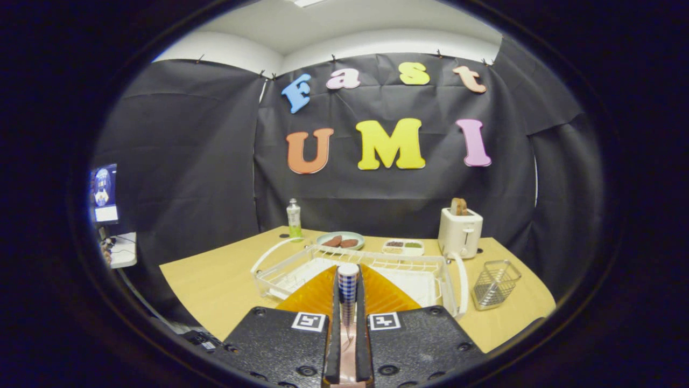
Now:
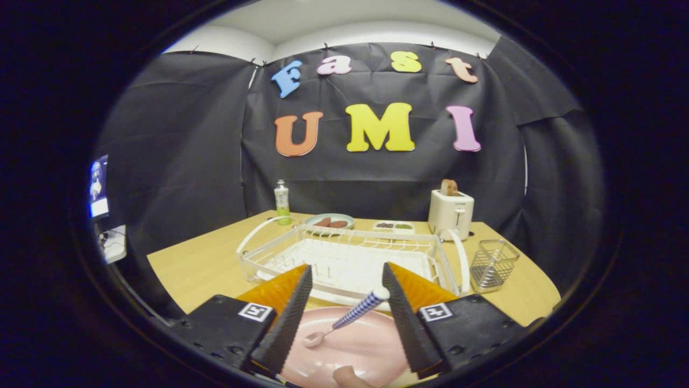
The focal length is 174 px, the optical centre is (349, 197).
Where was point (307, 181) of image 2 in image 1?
[319, 199]
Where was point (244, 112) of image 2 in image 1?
[255, 127]
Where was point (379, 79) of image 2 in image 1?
[388, 93]
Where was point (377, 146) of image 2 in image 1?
[387, 164]
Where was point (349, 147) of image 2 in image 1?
[360, 165]
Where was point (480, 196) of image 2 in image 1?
[491, 212]
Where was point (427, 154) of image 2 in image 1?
[438, 171]
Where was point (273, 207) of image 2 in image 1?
[285, 223]
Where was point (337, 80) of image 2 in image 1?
[346, 94]
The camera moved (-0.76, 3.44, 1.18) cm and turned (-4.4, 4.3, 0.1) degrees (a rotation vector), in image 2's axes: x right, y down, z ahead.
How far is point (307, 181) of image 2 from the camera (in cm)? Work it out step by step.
Same point in image 1: (319, 199)
Lens distortion: small
Corrected for the turn = (319, 199) rotated by (4.4, -4.3, -0.1) degrees = (305, 186)
Disparity in y = 186 − 181 = 5 px, too small to triangulate
Depth by eye ≈ 91.5 cm
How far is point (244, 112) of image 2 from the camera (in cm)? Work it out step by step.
Same point in image 1: (255, 127)
Lens distortion: too large to triangulate
Depth by eye ≈ 83.2 cm
